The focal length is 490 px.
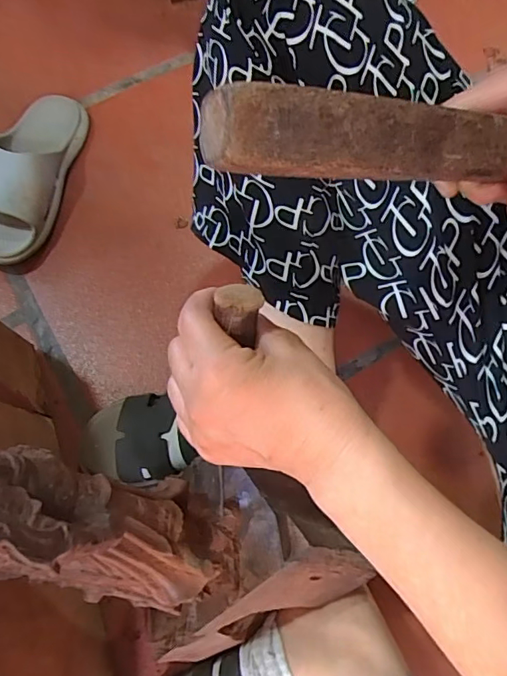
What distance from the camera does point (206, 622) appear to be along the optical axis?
34.7 centimetres

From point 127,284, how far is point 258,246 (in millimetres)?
243

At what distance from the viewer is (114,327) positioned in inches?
22.63

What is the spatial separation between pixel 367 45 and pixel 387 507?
0.973ft

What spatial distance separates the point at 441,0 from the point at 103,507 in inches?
36.24

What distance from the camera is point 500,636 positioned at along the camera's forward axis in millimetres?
205

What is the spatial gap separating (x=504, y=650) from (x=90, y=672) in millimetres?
348

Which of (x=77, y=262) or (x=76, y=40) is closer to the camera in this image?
(x=77, y=262)

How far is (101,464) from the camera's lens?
48.9 centimetres

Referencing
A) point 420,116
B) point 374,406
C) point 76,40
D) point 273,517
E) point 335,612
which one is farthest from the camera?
point 76,40

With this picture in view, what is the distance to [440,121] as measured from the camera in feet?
0.77

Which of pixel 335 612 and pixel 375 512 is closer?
pixel 375 512

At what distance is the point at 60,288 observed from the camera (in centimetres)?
58.8

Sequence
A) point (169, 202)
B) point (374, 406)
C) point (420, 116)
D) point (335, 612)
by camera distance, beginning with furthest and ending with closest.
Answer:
point (169, 202)
point (374, 406)
point (335, 612)
point (420, 116)

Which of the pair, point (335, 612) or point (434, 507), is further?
point (335, 612)

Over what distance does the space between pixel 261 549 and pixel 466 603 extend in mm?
150

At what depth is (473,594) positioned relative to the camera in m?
0.21

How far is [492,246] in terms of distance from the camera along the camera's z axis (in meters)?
0.34

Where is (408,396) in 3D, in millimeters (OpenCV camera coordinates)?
(171, 64, 553)

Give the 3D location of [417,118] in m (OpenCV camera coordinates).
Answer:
(0.075, -0.101, 0.228)

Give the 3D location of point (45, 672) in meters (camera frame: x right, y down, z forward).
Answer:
(-0.147, 0.236, 0.347)

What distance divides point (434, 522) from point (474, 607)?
3.6cm

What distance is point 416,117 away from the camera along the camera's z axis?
228 mm
